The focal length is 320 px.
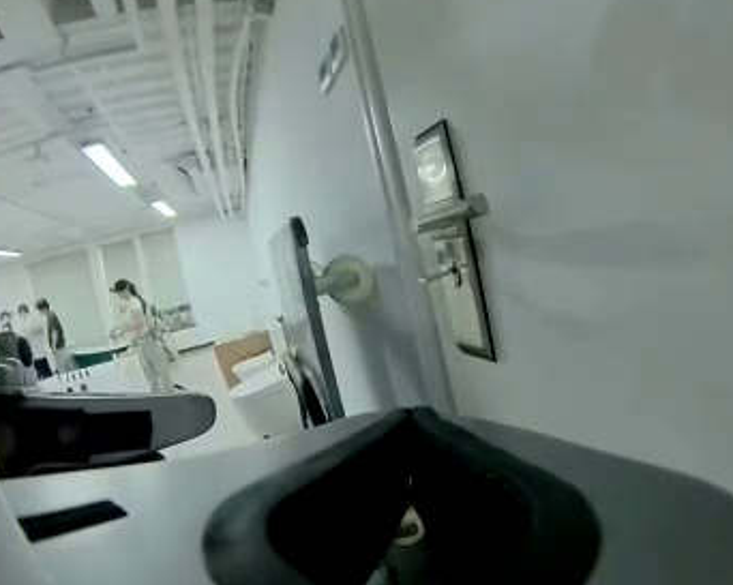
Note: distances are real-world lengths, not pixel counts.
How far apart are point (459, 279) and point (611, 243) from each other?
0.214 m

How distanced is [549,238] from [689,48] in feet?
0.666

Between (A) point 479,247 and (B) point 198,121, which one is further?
(B) point 198,121

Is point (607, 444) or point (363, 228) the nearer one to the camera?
point (607, 444)

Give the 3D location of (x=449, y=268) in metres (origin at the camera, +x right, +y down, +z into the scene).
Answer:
(0.113, -0.031, 0.432)

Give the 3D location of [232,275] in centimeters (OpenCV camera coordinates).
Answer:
(-238.6, -27.0, 566.8)

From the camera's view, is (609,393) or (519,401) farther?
(519,401)

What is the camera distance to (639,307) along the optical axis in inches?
8.40

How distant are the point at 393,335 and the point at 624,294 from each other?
60.1cm

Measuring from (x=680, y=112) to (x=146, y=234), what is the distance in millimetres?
7028

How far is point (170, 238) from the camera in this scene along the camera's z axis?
18.589ft

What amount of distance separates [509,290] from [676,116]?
0.817 feet

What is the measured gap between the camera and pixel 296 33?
88.8cm

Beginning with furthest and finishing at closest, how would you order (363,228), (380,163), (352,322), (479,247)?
(352,322), (363,228), (380,163), (479,247)

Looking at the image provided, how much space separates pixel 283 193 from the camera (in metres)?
1.666

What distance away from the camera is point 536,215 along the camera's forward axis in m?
0.287

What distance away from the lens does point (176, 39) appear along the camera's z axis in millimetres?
1199

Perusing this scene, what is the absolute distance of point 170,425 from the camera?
0.157 meters

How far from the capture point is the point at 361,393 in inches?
50.82

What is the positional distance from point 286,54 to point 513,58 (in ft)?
3.803

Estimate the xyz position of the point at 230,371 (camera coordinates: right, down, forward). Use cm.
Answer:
(-143.5, 84.6, 336.2)

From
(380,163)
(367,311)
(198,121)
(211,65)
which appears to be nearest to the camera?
(380,163)

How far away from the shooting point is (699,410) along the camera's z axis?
6.98 inches
